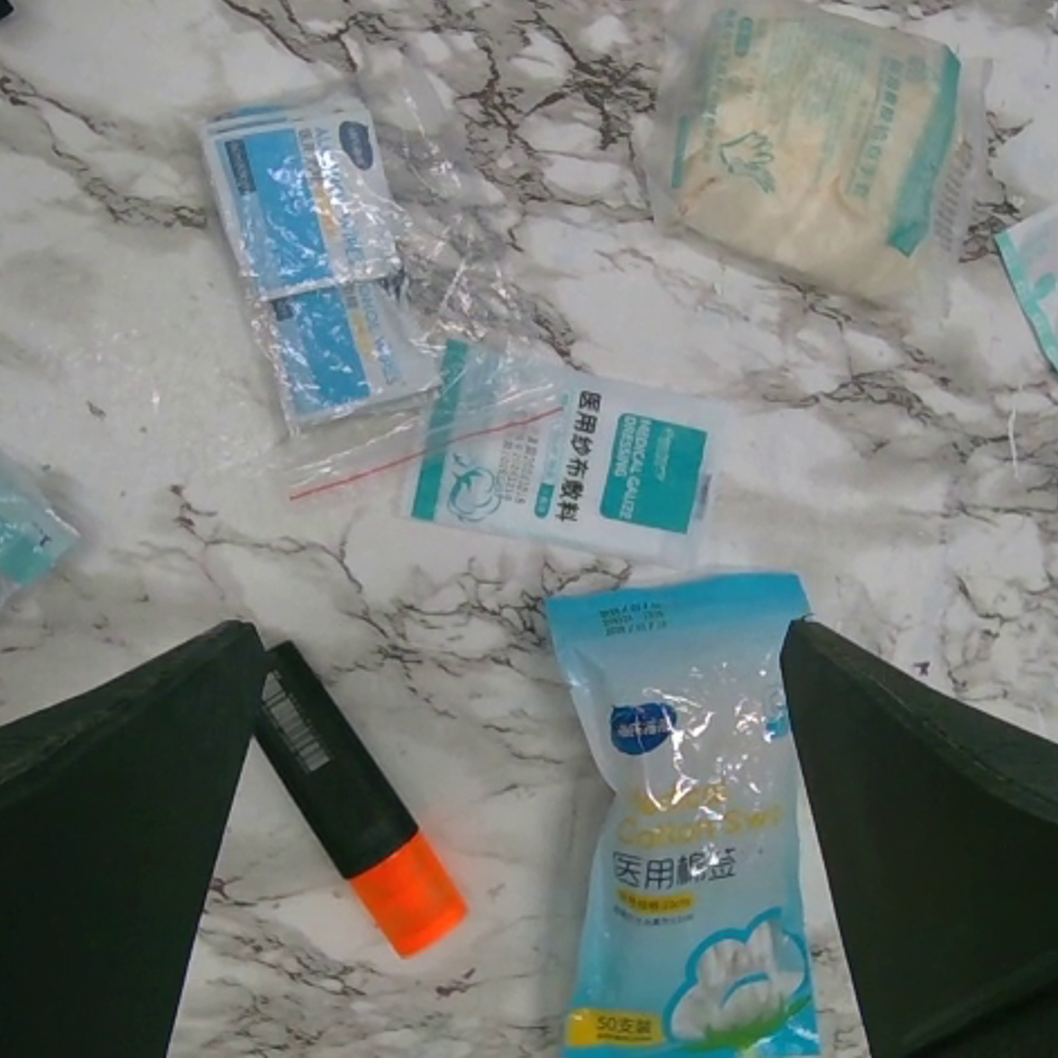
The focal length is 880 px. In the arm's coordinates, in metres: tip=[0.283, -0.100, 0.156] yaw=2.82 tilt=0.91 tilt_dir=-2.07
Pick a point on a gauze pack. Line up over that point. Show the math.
Gauze pack: at (816, 147)
Where the gripper would land: (445, 593)
Error right in the picture ≈ 0.121 m
Error up in the picture ≈ 0.149 m
Picture right, in the arm's axes = (cos(yaw), sin(yaw)) = (cos(2.82), sin(2.82)) = (-0.949, 0.316)
Picture up, in the arm's axes = (-sin(yaw), cos(yaw)) = (-0.316, -0.949)
Move = error right * picture right + error up * picture up = 0.121 * (-0.949, 0.316) + 0.149 * (-0.316, -0.949) = (-0.162, -0.103) m
Target = tip + move = (0.283, -0.100) + (-0.162, -0.103) = (0.121, -0.203) m
Length of the move = sqrt((-0.162)^2 + (-0.103)^2) = 0.192 m
Lined up before moving (within 0.02 m)? 0.192 >= 0.02, so no
